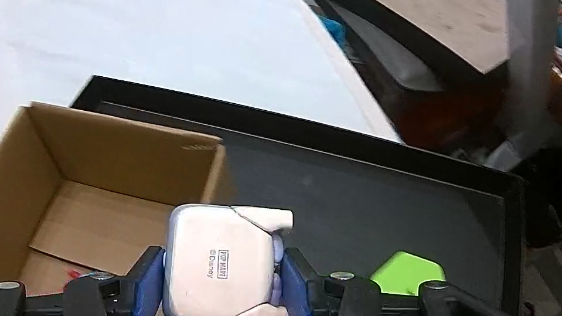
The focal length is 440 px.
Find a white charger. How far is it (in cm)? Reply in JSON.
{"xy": [222, 252], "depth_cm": 12.3}
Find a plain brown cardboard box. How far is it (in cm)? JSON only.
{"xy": [72, 189], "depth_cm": 34.5}
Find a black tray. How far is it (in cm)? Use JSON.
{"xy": [365, 199], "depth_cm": 34.3}
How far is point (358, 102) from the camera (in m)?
0.409
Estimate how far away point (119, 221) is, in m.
0.328
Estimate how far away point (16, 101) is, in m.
0.427
